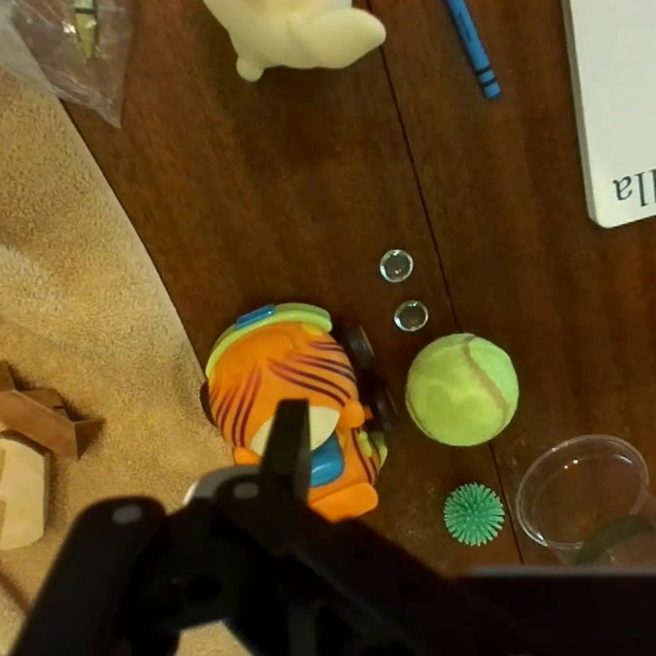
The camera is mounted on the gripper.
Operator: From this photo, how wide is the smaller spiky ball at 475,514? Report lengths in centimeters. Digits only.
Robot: 3.8
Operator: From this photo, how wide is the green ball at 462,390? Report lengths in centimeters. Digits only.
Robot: 6.1
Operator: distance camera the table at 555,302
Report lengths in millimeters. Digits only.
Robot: 401
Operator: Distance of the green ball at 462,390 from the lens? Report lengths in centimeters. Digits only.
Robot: 34.9
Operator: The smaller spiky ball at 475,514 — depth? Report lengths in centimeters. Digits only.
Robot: 42.0
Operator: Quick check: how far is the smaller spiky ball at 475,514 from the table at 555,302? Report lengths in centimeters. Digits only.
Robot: 14.1
